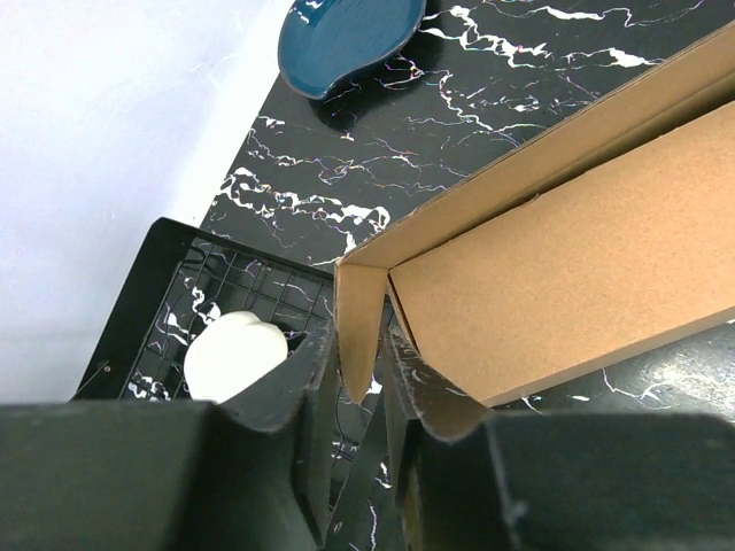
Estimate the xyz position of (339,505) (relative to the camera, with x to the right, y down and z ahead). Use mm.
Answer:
(-19, 141, 277)

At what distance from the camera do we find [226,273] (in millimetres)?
461

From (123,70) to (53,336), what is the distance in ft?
0.869

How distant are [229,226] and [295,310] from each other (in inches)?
5.30

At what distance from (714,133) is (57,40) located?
44.5 cm

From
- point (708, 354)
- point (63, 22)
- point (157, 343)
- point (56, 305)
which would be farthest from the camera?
point (157, 343)

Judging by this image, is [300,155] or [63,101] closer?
[63,101]

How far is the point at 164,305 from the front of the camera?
48.2cm

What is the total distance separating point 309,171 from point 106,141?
0.190 metres

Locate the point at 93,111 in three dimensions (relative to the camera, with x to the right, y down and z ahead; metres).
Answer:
(-0.245, -0.149, 0.394)

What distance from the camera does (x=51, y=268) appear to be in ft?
1.355

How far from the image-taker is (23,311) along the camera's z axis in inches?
16.03

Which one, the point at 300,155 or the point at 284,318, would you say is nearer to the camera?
the point at 284,318

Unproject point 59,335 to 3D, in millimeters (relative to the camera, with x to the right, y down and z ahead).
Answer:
(-310, 56, 443)

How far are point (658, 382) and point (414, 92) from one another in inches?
12.47

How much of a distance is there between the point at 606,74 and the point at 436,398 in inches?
14.71

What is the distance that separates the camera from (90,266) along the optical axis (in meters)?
0.443

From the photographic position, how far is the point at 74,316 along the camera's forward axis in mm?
448

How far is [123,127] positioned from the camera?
1.379 ft

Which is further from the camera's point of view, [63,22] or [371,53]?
[371,53]

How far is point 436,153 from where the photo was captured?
398 millimetres

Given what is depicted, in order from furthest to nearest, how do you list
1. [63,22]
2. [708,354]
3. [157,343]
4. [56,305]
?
1. [157,343]
2. [56,305]
3. [63,22]
4. [708,354]

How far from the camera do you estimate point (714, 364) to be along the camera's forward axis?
0.908 feet
